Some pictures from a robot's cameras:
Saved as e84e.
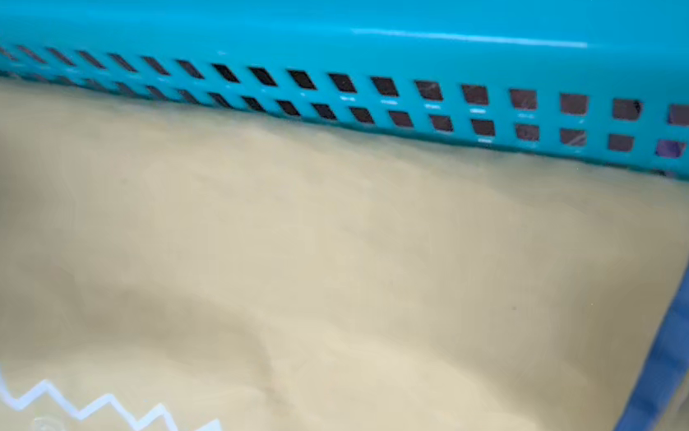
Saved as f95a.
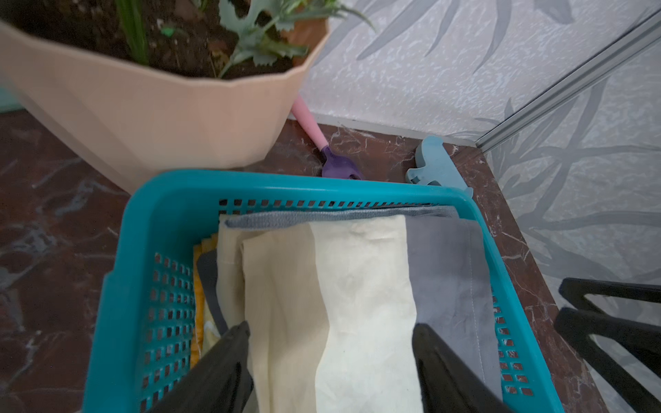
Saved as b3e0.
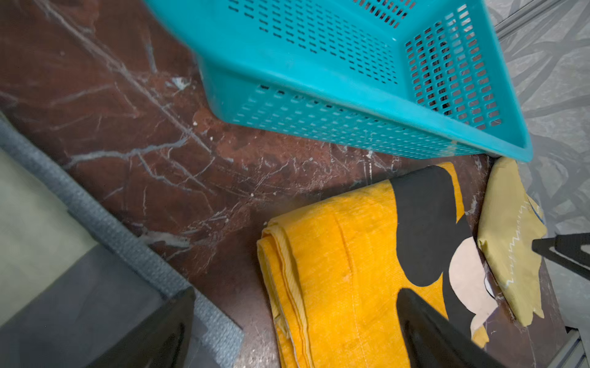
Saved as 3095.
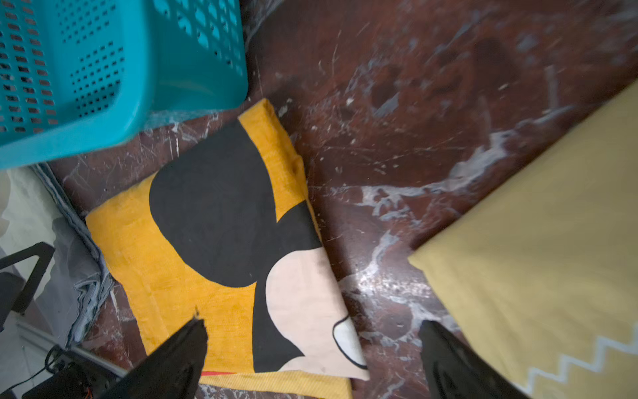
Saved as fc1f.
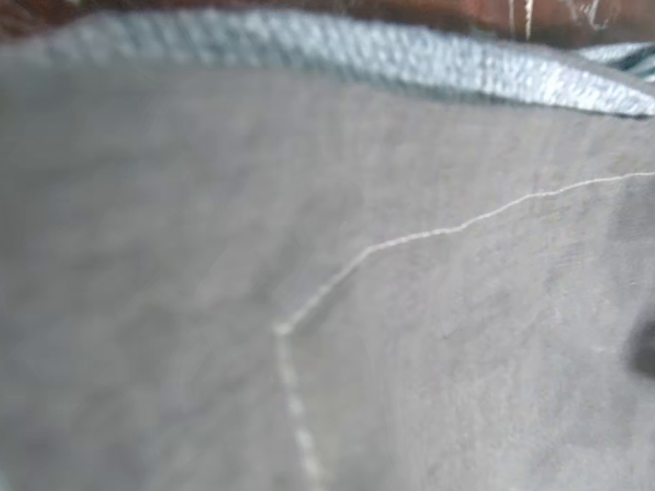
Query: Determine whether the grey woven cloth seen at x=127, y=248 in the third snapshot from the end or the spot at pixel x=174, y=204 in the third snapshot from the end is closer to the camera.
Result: the grey woven cloth seen at x=127, y=248 in the third snapshot from the end
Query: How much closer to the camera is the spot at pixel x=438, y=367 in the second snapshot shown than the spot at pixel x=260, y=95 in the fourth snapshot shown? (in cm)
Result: 10.7 cm
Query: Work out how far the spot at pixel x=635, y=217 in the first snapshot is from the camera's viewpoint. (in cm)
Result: 11.8 cm
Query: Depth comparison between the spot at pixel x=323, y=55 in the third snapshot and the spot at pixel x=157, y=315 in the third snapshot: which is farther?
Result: the spot at pixel x=323, y=55 in the third snapshot
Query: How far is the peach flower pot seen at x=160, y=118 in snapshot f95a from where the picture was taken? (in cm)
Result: 11.2 cm
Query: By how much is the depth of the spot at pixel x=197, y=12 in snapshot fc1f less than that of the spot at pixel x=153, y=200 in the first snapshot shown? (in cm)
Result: 7.8 cm
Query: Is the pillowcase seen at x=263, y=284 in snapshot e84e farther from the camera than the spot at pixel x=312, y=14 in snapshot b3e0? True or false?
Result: false
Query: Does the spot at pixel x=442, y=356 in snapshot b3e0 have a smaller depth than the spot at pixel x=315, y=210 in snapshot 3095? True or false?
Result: true
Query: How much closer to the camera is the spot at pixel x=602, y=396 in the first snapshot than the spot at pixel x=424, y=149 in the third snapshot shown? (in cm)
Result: 10.9 cm
